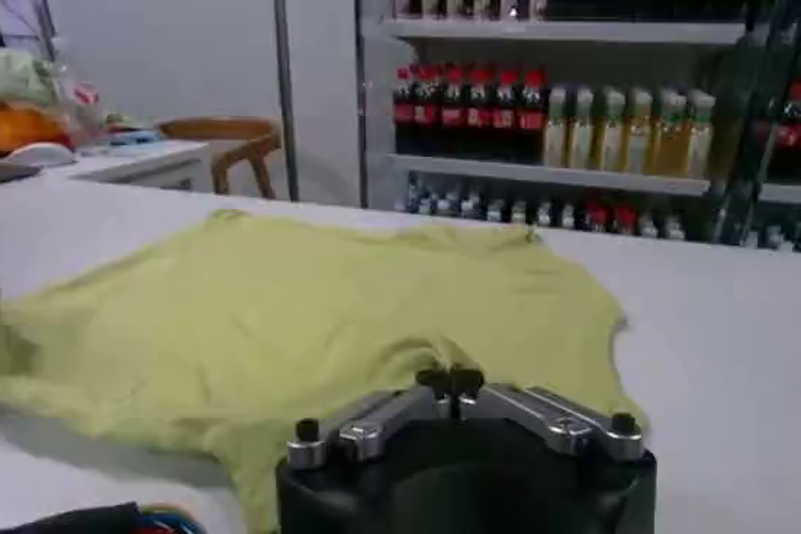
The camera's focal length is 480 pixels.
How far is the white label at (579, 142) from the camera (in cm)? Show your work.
Physical span ≈ 12.0 cm
Edges: (577, 168), (582, 122)
Span in the image = √((582 - 577)² + (168 - 122)²) = 46 px
Distance = focal length · physical span / span in the image = 480 · 12.0 / 46 = 125.2 cm
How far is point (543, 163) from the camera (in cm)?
132.8
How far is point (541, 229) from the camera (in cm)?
64.8
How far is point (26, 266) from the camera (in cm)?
50.3
